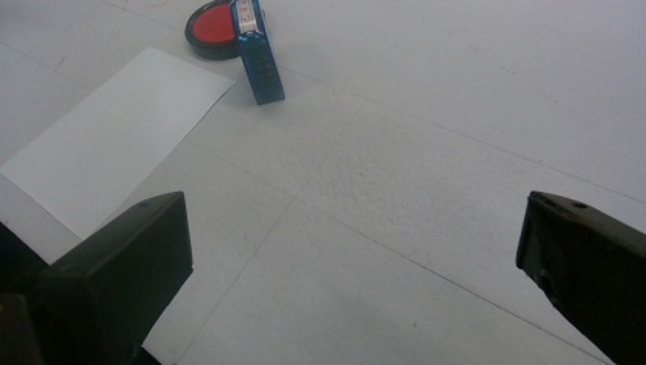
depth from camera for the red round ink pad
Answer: Looks like 27.6 cm.
